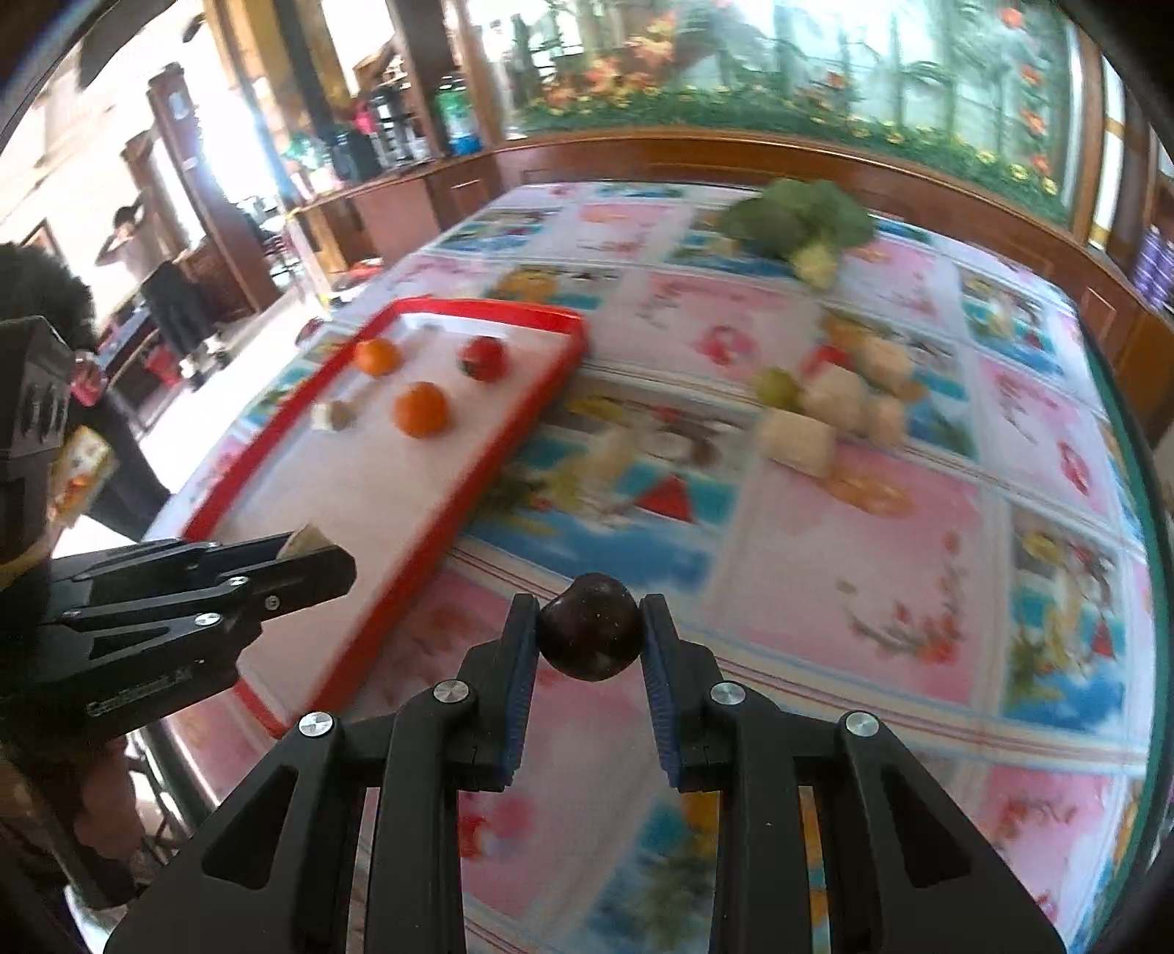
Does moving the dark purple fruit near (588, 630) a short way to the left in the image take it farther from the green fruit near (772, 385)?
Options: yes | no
yes
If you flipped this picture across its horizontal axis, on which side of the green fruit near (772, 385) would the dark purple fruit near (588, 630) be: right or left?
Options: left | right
left
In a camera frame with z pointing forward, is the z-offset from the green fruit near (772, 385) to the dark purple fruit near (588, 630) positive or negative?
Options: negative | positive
negative
